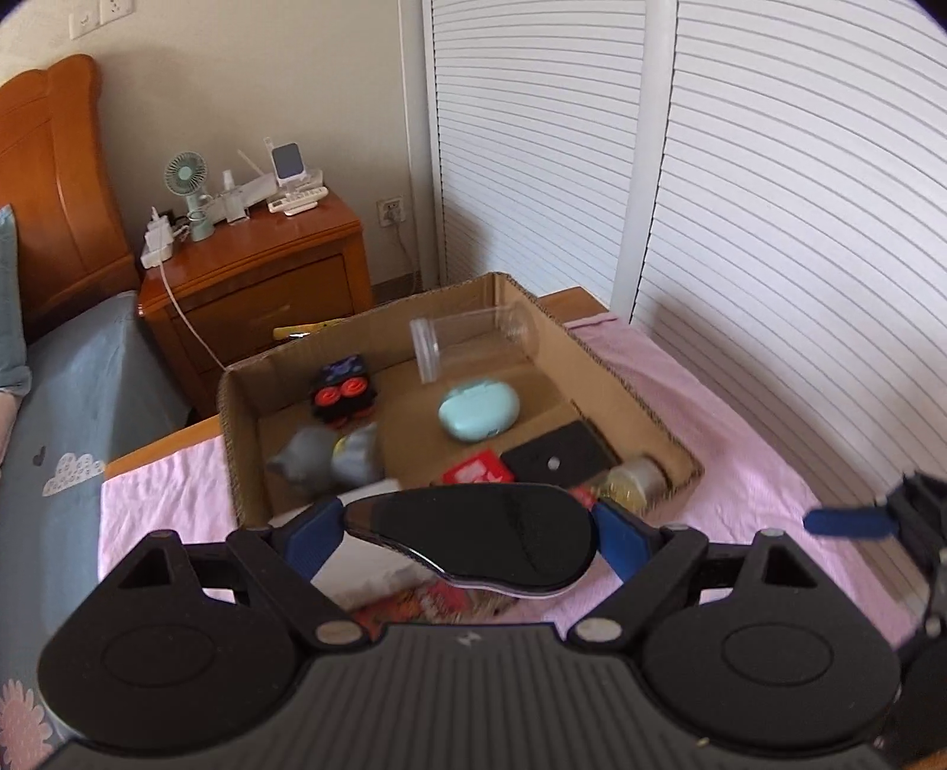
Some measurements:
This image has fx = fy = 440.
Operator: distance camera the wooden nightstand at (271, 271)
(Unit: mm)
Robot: 757 millimeters
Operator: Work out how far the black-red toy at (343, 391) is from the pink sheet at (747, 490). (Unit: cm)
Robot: 32.3 centimeters
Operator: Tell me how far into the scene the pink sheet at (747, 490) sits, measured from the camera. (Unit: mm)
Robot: 288 millimeters
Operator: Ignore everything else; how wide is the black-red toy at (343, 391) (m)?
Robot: 0.048 meters
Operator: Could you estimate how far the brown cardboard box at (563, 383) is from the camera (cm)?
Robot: 33.9 centimeters
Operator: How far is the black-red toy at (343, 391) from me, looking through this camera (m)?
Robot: 0.323 meters
